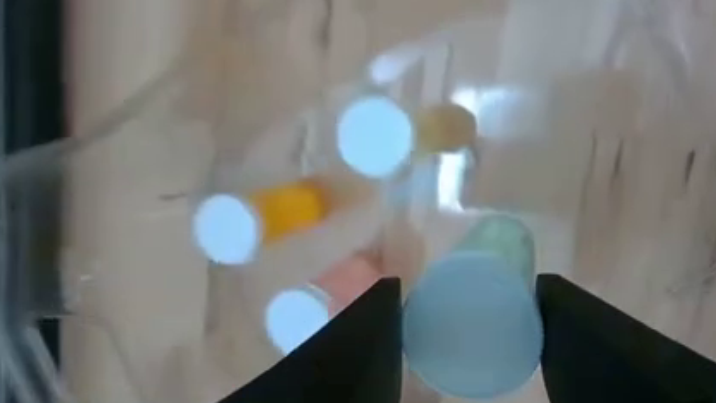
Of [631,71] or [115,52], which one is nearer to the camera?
[631,71]

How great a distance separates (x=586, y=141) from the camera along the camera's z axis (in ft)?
0.740

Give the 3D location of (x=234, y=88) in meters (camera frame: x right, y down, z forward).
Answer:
(-0.060, -0.056, 0.283)

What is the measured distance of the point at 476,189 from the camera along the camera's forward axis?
246 mm

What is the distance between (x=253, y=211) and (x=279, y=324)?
0.046 metres

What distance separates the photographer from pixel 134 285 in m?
0.324

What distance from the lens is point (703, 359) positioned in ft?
0.214

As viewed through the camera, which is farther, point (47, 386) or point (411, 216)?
point (47, 386)

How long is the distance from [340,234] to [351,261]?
0.014 m

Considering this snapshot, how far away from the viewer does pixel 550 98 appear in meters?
0.229

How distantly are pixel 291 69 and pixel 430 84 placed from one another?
0.069 metres

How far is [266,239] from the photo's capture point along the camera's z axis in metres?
0.232

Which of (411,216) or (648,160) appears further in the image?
(411,216)

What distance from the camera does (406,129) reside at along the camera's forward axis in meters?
0.188

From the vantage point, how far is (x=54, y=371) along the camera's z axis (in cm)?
35.2

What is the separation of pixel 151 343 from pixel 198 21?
178 mm

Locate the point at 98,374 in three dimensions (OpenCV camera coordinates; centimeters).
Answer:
(-15.1, 10.2, 34.1)
